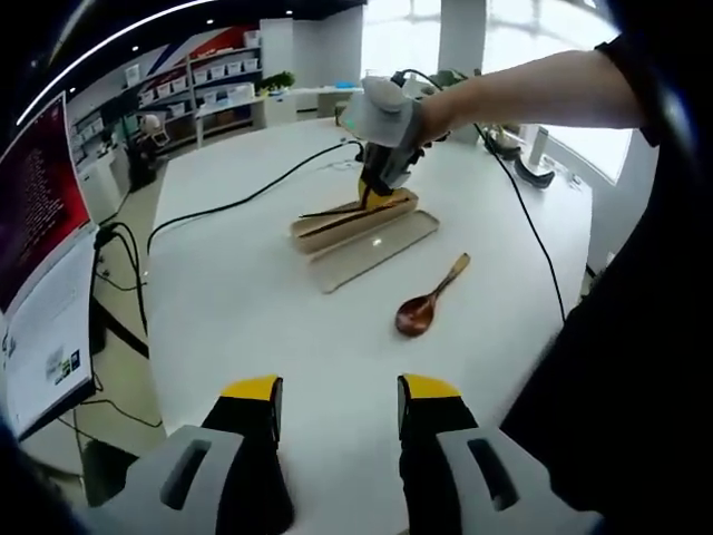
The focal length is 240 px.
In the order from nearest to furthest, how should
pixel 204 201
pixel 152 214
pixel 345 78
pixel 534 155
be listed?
pixel 204 201
pixel 534 155
pixel 152 214
pixel 345 78

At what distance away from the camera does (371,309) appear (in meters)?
0.275

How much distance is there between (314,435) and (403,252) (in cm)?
26.8

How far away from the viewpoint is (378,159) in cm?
29.7

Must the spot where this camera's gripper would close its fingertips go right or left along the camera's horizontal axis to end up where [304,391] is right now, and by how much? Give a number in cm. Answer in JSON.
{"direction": "left", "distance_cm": 4.0}

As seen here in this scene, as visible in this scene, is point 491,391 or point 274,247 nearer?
point 491,391

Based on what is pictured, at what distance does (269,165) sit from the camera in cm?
55.5

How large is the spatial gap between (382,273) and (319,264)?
0.086 m

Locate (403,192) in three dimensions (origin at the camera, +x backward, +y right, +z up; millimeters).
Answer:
(-420, 105, 146)

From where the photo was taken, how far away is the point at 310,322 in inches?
10.23

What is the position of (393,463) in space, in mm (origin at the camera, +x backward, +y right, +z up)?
(-158, 42, -177)

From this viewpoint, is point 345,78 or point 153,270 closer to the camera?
point 153,270

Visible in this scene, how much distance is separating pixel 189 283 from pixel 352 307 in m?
0.238

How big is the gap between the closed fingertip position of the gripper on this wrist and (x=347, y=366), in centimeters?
11.4

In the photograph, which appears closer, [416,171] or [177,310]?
[177,310]

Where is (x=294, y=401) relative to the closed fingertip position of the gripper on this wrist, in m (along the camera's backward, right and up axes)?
(-0.074, -0.049, -0.077)

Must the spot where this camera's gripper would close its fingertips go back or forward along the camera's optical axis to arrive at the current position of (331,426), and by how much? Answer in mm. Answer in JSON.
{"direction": "forward", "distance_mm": 60}

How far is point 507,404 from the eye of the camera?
0.187 meters

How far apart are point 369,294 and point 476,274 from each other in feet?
0.557

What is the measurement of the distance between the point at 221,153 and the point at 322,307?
28.46 inches

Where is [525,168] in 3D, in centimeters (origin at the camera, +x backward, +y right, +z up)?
(-61.6, 64.3, 36.6)

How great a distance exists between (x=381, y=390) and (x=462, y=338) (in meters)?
0.116

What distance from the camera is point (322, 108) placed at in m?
3.003

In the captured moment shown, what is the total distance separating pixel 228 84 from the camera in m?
3.223

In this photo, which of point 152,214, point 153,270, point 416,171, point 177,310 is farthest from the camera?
point 152,214

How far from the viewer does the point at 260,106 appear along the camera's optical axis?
90.58 inches

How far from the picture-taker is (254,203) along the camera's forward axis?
42.5 centimetres
